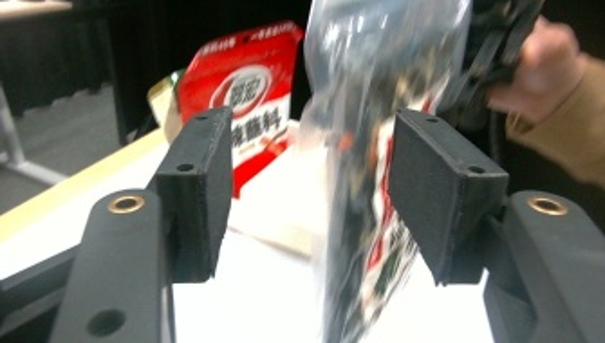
Determine the additional camera distance of pixel (x=459, y=246) over pixel (x=73, y=295). Give it in inches.
=> ~1.3 inches
which one closer to camera, pixel (x=600, y=289) or pixel (x=147, y=65)?
=> pixel (x=600, y=289)
Is it pixel (x=114, y=342) or pixel (x=246, y=186) that's closer to the camera?
=> pixel (x=114, y=342)
How far into the scene is pixel (x=235, y=226), counting from the camera in inches?
=> ~17.9 inches
What distance separates pixel (x=246, y=186) from pixel (x=73, y=295) in inches?
=> ~16.2 inches
Give me the direct distance from pixel (x=114, y=342) to pixel (x=147, y=65). Give it in inches.
=> ~61.8 inches
